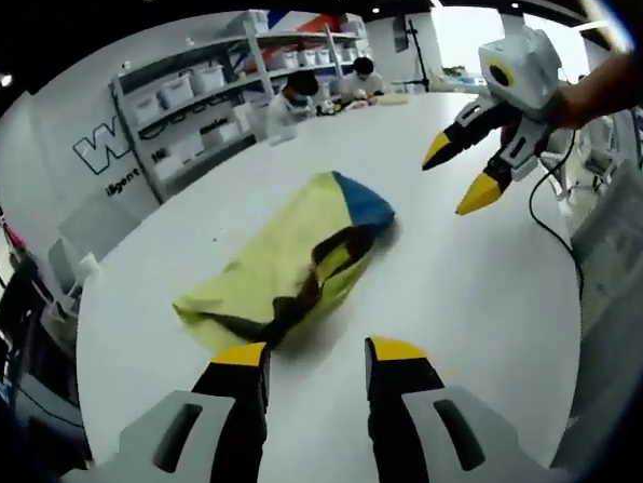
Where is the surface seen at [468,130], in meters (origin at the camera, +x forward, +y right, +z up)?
(0.183, 0.155, 0.115)

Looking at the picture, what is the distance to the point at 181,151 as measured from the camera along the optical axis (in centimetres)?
179.9

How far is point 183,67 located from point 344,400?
3073mm

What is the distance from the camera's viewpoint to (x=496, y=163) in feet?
0.508

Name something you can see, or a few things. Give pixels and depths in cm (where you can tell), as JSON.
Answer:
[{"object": "white table", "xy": [477, 291], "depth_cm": 19.7}, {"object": "garment", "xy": [293, 258]}]

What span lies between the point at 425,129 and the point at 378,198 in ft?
1.584

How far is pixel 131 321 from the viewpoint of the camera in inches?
11.54

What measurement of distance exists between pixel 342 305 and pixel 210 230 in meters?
0.351

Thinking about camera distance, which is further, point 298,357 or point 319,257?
point 319,257

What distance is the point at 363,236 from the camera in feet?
0.874

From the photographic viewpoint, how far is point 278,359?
0.673 ft

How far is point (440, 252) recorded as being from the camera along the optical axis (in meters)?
0.254

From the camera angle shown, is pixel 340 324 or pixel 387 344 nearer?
pixel 387 344

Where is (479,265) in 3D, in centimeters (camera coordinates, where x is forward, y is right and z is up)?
(22.0, 18.3, -2.9)

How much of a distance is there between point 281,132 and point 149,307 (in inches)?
35.49

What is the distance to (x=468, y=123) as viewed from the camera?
7.03 inches

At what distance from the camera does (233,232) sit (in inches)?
16.54
